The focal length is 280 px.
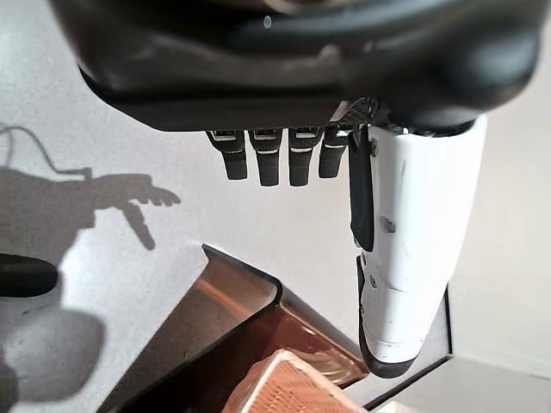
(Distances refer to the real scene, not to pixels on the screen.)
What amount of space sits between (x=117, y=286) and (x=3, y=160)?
0.959ft

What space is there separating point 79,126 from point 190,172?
23.6 cm

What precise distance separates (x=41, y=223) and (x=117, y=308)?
0.207 meters

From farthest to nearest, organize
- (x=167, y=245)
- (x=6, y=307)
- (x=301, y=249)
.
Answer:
1. (x=301, y=249)
2. (x=167, y=245)
3. (x=6, y=307)

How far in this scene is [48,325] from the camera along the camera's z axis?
47.7cm

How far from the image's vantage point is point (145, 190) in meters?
0.611

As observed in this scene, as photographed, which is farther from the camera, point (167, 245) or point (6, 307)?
point (167, 245)

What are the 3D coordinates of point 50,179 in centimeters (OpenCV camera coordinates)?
(-42.9, -4.0, 50.8)

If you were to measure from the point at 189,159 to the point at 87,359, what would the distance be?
0.453 meters

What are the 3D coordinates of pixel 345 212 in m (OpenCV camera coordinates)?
(0.234, 0.045, 1.044)

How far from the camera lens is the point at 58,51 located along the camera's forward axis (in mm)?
545

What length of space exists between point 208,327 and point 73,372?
25.1cm

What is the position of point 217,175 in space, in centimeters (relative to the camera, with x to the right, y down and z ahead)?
(-17.5, -6.7, 73.5)

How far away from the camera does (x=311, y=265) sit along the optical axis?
0.886 meters

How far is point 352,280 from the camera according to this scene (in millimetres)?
1002

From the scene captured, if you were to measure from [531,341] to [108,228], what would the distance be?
56.06 inches

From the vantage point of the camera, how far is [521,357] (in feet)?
3.418

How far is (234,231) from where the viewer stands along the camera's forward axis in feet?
2.418

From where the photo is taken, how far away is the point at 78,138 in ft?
1.788

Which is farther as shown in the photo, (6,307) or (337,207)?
(337,207)

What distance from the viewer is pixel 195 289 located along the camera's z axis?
0.640m

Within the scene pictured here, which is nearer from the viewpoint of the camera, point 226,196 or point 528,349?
point 226,196

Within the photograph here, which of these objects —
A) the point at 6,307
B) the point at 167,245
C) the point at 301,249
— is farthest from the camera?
the point at 301,249
